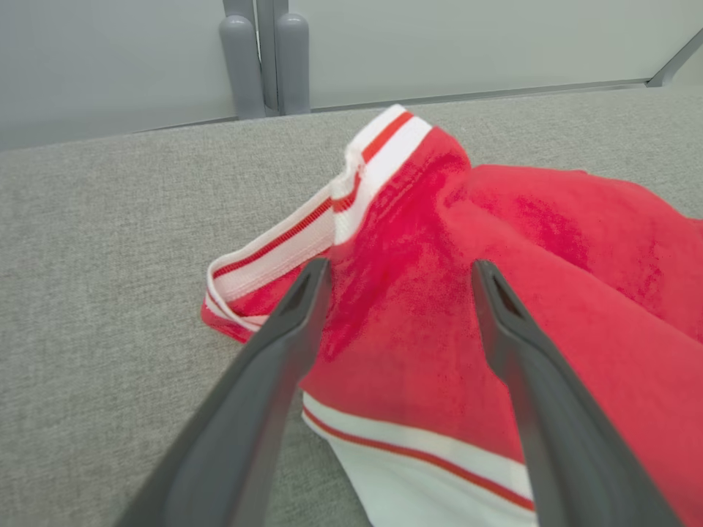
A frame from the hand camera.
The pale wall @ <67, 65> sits 416 mm from the camera.
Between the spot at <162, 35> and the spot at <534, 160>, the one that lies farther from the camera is the spot at <162, 35>.
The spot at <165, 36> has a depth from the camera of 420 mm.
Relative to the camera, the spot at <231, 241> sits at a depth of 174 mm.
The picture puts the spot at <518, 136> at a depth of 248 mm.
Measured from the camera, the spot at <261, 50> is 469 mm away.
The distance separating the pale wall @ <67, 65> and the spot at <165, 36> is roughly 113 mm.
